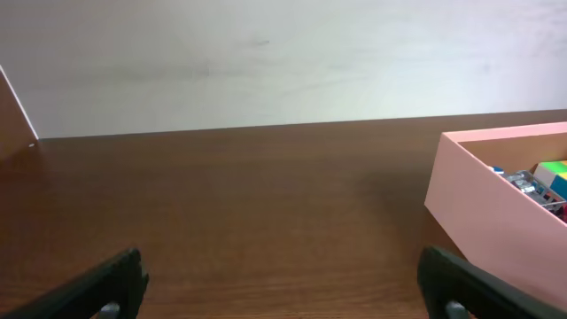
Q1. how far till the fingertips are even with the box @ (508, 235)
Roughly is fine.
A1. About 119 millimeters.

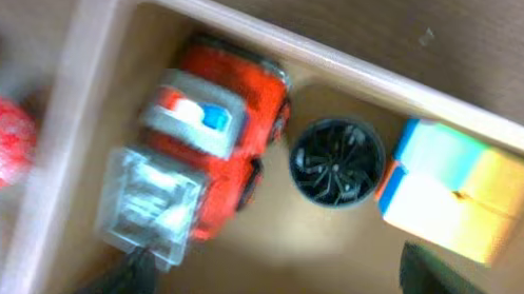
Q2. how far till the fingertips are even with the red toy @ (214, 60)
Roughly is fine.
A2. About 100 millimeters.

